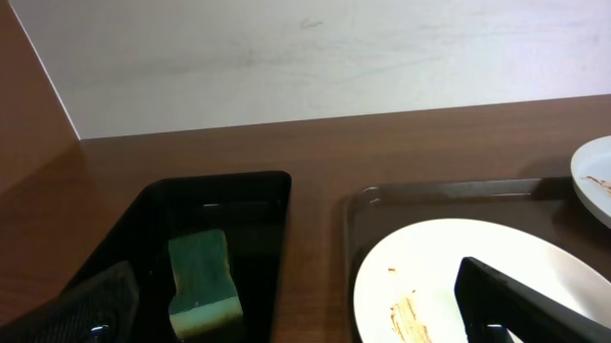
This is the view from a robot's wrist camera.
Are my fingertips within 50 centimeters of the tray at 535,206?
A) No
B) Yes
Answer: B
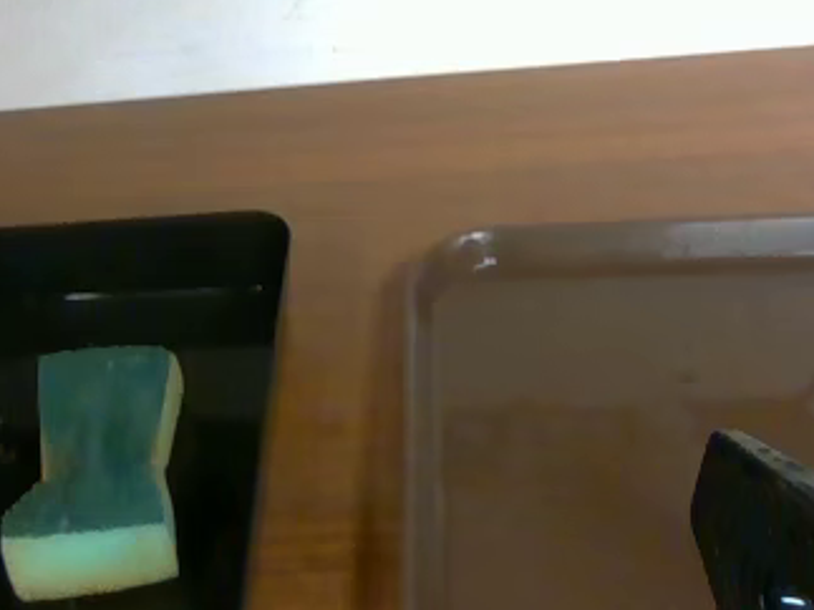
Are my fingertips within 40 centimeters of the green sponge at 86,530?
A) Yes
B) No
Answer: A
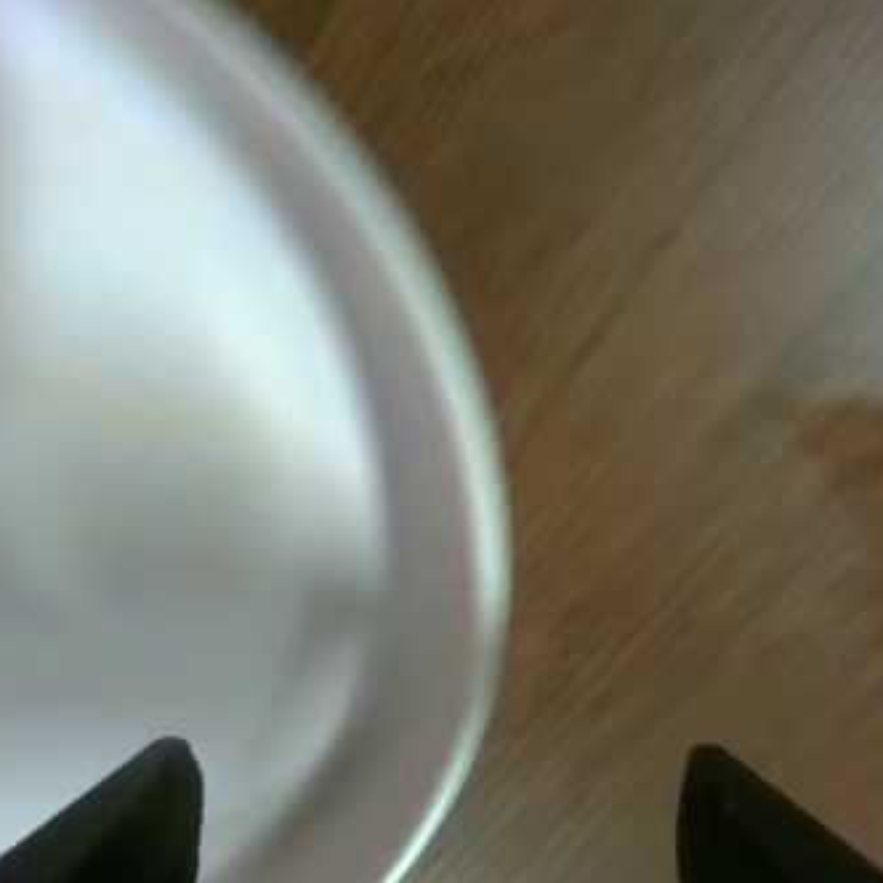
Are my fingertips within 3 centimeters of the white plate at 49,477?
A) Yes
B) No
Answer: B
